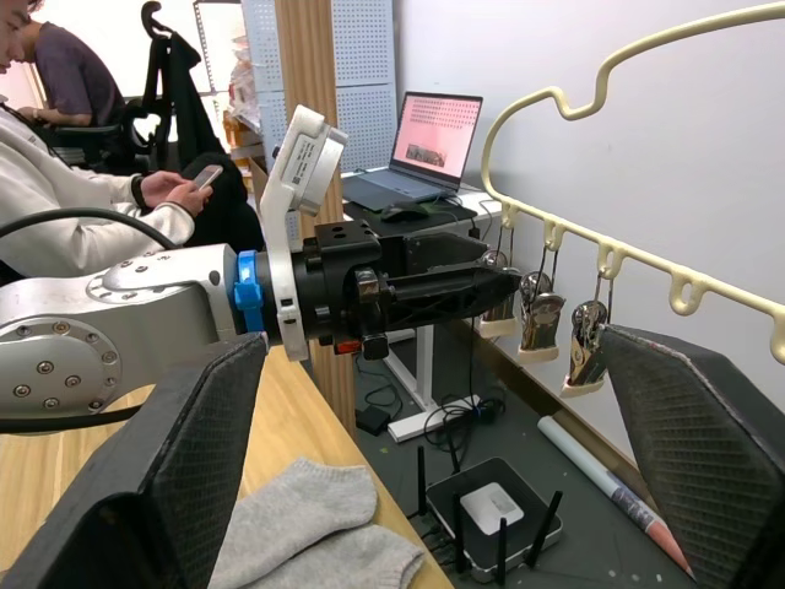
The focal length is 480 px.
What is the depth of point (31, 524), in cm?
38.6
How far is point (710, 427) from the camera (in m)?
0.07
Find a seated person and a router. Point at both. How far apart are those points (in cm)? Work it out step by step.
Seated person: at (74, 184), depth ≈ 81.3 cm
Router: at (490, 509), depth ≈ 101.4 cm
Gap across the image ≈ 99.6 cm
Depth gap = 101.4 − 81.3 = 20.1 cm
Total distance = √(gap across the image² + depth gap²) = √(99.6² + 20.1²) = 101.6 cm
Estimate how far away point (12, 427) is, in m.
0.19
